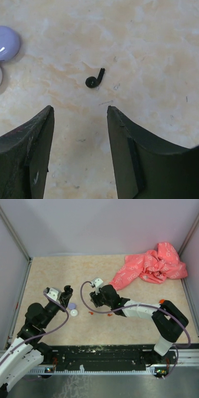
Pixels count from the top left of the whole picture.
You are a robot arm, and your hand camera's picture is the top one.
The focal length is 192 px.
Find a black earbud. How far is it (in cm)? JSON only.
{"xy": [95, 81], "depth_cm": 24.8}
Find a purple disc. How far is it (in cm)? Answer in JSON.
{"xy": [1, 42], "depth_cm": 24.6}
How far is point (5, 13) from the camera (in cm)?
28.0
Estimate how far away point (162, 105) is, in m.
0.24
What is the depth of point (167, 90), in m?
0.25
